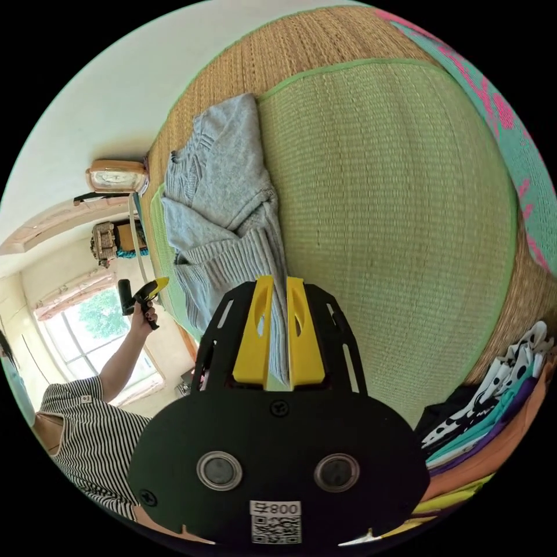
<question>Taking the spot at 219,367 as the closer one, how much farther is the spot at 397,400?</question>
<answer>105 millimetres.</answer>
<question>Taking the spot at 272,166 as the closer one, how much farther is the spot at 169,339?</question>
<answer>2650 millimetres.</answer>
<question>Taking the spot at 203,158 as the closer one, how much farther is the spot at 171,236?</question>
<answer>171 millimetres.</answer>
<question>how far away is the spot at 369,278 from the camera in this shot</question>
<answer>156 millimetres.</answer>
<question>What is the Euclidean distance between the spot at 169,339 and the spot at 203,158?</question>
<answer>3688 millimetres.</answer>
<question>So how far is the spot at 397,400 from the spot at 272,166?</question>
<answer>374 millimetres.</answer>
